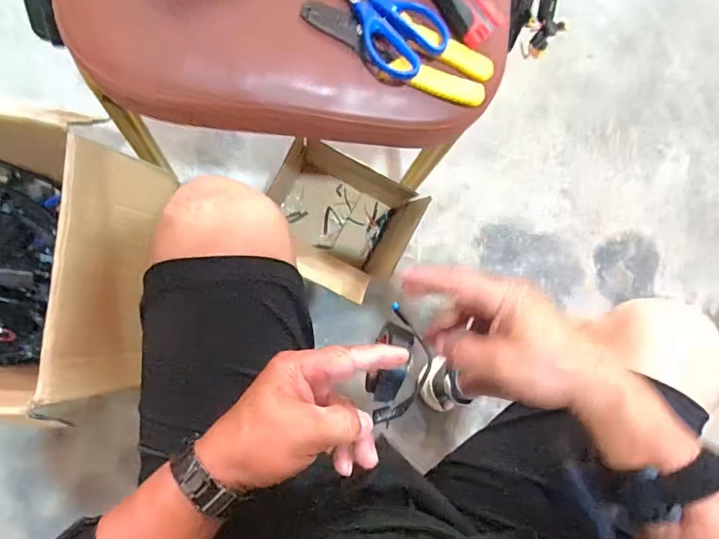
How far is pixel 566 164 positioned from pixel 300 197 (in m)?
0.522

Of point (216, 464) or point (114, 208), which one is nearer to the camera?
point (216, 464)

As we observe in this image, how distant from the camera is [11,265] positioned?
2.083 feet

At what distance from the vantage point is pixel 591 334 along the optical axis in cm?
44.7

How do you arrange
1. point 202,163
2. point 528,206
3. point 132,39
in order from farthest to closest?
point 528,206
point 202,163
point 132,39

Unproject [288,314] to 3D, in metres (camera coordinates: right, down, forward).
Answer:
(-0.057, 0.037, 0.361)

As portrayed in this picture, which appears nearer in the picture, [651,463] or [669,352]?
[651,463]

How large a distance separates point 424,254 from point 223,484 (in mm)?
639

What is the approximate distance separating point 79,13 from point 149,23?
0.172 ft

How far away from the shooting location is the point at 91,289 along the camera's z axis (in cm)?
50.8

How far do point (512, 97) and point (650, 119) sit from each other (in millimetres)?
299

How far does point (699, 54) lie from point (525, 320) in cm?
100.9

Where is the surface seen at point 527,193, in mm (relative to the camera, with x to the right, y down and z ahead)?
(326, -144, 887)

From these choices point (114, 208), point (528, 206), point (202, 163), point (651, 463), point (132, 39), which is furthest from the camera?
point (528, 206)

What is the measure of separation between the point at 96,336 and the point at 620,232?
92.0 centimetres

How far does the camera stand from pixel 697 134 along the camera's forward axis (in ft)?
3.121

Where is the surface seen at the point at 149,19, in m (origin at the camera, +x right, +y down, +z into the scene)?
(-0.167, -0.198, 0.372)

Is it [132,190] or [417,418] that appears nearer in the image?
[132,190]

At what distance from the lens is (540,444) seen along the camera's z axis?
44.5 cm

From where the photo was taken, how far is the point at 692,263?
92.3 centimetres

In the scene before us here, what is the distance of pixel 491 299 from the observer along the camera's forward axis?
12.57 inches

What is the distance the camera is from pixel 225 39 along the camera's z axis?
0.389 meters

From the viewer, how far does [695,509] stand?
26.1 centimetres
